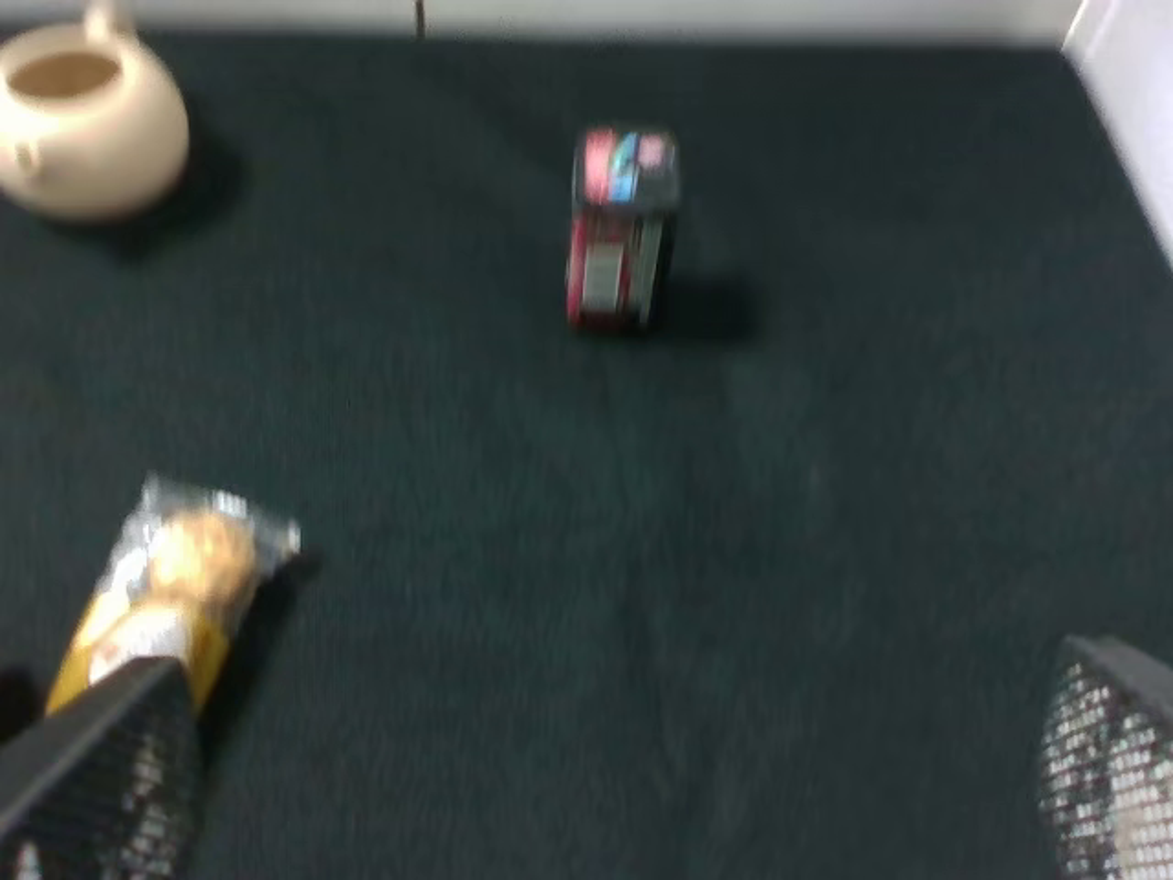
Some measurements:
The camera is 0.364m above the table.
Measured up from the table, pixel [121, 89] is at 0.054m.
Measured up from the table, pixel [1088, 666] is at 0.272m.
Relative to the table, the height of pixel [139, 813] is 0.264m.
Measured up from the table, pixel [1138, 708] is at 0.278m.
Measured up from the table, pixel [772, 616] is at 0.000m.
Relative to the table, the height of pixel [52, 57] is 0.051m.
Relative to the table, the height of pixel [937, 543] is 0.000m.
